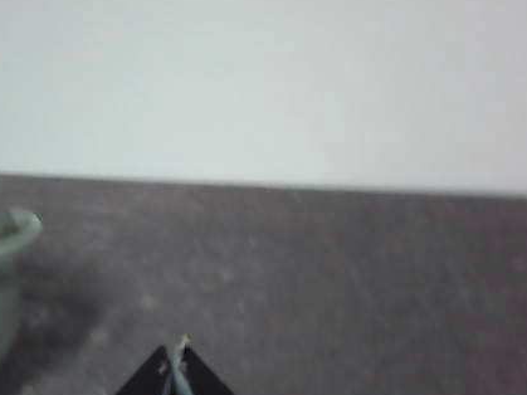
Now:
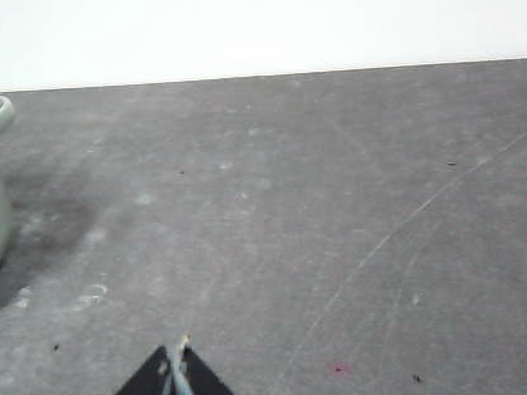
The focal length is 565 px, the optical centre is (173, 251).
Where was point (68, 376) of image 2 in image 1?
out of view
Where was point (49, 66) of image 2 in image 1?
[67, 156]
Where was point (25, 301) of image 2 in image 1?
out of view
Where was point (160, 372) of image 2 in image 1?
on the gripper
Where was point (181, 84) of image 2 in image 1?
[189, 185]
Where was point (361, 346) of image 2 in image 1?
out of view
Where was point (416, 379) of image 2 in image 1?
out of view
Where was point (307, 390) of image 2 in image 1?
out of view
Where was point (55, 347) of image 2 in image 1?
out of view
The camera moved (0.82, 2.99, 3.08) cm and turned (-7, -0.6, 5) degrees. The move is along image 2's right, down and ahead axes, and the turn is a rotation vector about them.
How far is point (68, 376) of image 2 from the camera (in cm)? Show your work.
Match in image 1: out of view, so can't triangulate
Estimated depth: about 31.0 cm
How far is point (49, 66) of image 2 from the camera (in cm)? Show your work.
Match in image 1: (67, 156)
Lens distortion: small
Without the rotation = (67, 156) rotated by (7, 0.6, -5) degrees = (59, 93)
Disparity in y = 93 - 66 = 27 px
Pixels from centre = 93 - 251 = -158 px
Depth = (focal length * move down - pixels from centre * move ahead) / disparity = (565 * 2.99 - (-158) * 3.08) / 27 = (1689.35 - (-486.64)) / 27 = 2175.99 / 27 = 80.6 cm
